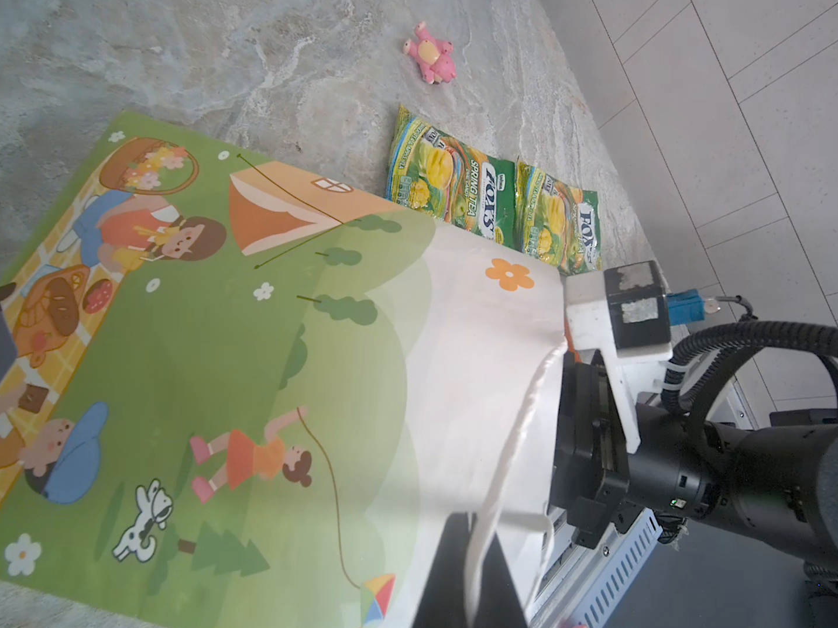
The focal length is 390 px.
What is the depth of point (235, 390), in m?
0.175
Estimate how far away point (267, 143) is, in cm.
36.2
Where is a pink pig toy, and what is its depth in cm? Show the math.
Position in the image: (429, 52)
Opposite edges: (410, 39), (455, 76)
Span in the image = sqrt((455 - 410)**2 + (76 - 39)**2) = 58 px
Actual span ~ 6.8 cm
Distance = focal length * actual span / span in the image = 390 * 6.8 / 58 = 45.7 cm
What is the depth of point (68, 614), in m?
0.231
